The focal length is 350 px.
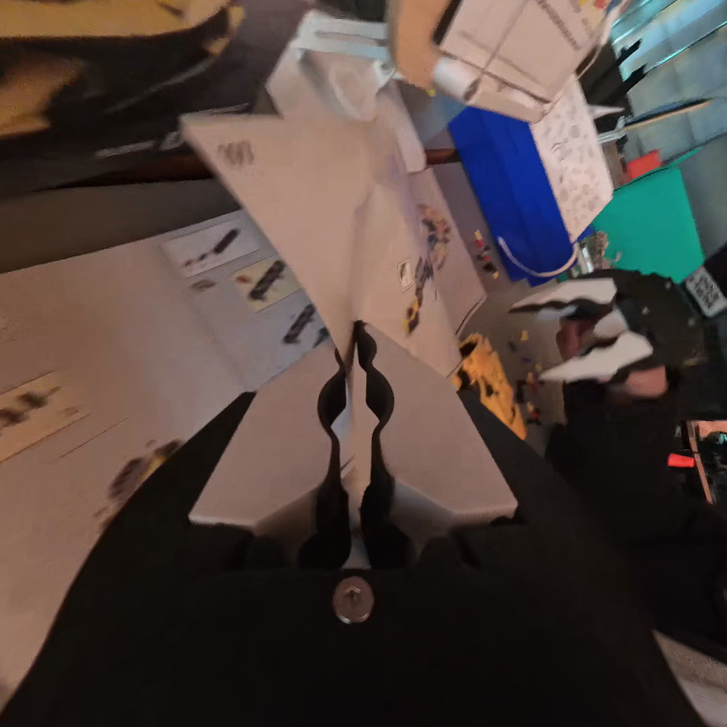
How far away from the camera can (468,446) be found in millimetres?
80

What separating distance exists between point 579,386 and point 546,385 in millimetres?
124

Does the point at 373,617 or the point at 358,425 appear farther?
the point at 358,425

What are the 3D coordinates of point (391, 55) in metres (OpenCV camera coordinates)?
(0.015, -0.163, 0.181)

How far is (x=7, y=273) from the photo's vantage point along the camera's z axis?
0.15 m

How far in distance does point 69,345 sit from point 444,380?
168mm

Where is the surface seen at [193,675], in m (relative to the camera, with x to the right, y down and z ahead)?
(-0.021, 0.038, 0.043)

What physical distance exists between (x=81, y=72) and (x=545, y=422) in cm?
63.7

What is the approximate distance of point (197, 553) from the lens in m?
0.06

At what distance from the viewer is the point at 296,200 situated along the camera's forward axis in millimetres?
120

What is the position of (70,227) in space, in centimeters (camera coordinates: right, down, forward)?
(-14.3, -6.6, 16.8)

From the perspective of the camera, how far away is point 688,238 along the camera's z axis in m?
1.15

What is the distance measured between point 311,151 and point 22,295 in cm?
13.9

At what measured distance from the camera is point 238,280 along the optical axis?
218mm

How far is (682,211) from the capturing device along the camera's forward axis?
1.13m

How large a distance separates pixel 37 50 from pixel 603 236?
1.46m

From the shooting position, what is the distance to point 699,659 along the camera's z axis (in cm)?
37.1

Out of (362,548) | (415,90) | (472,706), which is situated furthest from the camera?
(415,90)

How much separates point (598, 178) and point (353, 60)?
1.528ft

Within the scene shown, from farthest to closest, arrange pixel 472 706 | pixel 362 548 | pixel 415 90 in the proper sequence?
pixel 415 90, pixel 362 548, pixel 472 706

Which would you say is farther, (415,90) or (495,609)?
(415,90)

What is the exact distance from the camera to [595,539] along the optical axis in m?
0.06

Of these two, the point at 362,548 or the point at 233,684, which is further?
the point at 362,548
